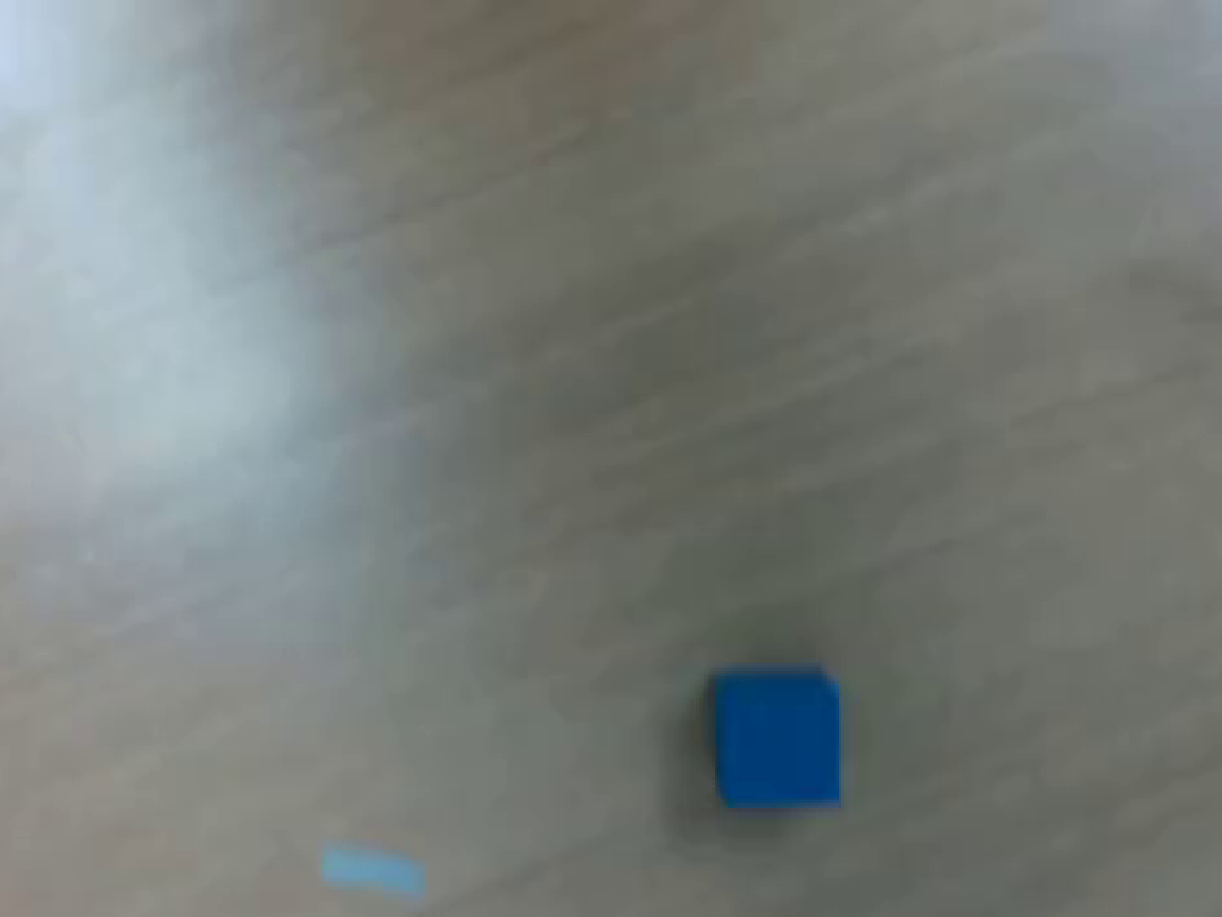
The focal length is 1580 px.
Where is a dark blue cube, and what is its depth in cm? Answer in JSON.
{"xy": [772, 713], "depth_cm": 33.5}
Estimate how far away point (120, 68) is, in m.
0.340
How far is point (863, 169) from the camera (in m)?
0.345
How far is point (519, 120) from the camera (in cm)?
34.3
